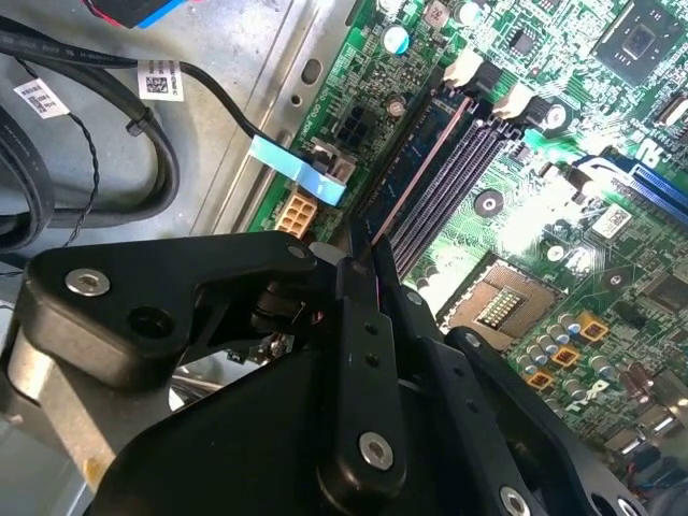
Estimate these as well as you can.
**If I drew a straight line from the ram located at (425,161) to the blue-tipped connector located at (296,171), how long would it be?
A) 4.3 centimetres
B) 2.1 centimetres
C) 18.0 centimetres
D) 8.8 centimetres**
A)

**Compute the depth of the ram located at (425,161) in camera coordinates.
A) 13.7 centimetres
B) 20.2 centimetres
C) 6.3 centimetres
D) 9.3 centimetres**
A)

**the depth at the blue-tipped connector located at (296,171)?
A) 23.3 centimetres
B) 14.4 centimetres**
B)

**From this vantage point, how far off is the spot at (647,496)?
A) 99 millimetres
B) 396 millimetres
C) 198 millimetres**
C)

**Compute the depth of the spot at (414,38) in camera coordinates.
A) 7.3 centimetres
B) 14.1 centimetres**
B)

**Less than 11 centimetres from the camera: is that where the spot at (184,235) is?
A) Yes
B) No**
B)

